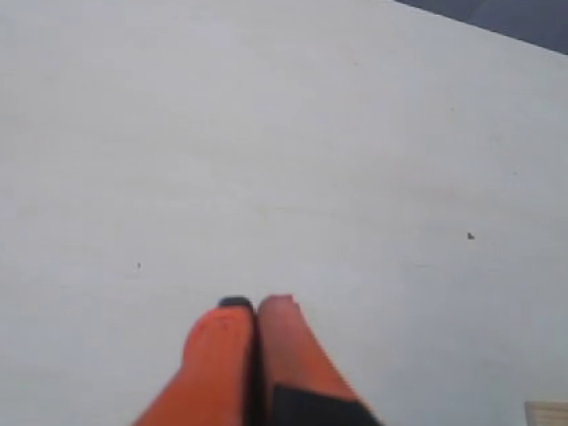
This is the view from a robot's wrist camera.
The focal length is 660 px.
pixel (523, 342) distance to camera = 43 cm
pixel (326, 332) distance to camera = 38 cm
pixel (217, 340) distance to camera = 10 cm
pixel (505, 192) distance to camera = 48 cm
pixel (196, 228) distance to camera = 38 cm
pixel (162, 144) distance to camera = 39 cm
